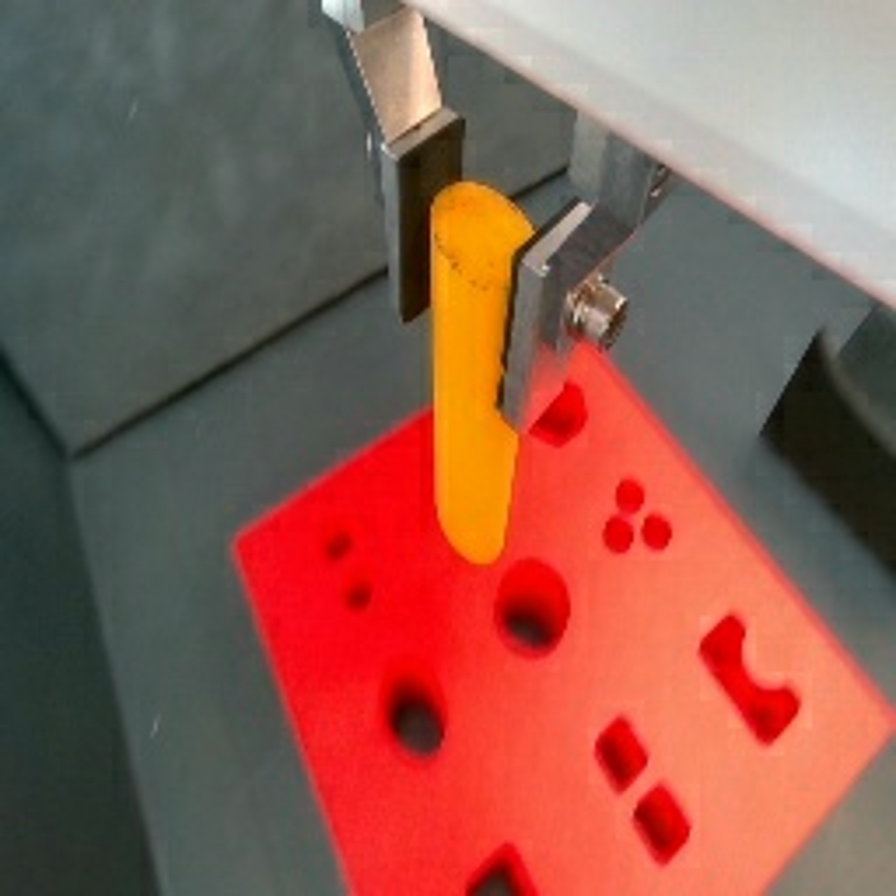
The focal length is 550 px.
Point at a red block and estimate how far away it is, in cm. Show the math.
Pixel: (635, 701)
Opposite edges: (309, 765), (784, 577)
Apparent span = sqrt((784 - 309)^2 + (765 - 577)^2) = 511 px
Actual span ≈ 23.9 cm
Distance = focal length * actual span / apparent span = 550 * 23.9 / 511 = 25.7 cm
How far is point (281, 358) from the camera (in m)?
0.413
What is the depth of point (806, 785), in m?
0.231
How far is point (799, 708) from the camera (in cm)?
24.5
